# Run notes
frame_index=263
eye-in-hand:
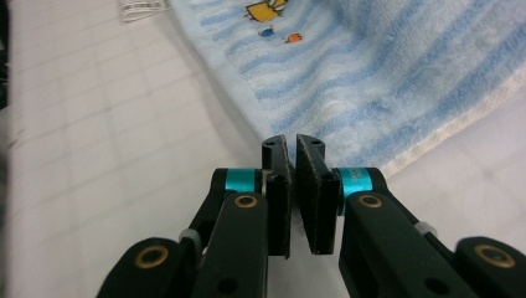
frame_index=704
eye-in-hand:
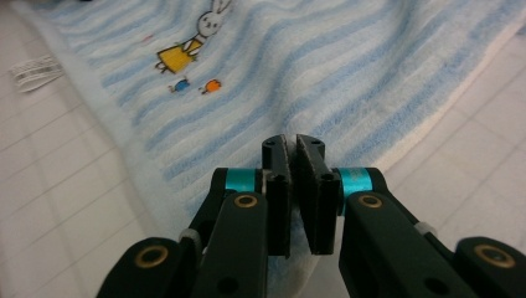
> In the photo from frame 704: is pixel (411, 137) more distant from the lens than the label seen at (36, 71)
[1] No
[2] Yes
[1]
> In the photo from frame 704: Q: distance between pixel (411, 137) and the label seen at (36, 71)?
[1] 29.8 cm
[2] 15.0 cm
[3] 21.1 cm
[3]
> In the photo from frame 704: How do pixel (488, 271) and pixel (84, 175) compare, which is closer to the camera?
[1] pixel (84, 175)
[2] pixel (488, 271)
[2]
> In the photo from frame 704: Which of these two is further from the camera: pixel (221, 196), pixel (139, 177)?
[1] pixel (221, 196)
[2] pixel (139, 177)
[2]
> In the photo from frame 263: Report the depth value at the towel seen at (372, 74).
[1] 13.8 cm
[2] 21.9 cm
[1]
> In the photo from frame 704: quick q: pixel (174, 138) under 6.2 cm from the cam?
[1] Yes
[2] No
[2]
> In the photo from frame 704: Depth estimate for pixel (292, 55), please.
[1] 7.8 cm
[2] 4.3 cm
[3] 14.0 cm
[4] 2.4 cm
[3]
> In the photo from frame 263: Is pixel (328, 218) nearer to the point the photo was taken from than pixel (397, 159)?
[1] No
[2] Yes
[2]
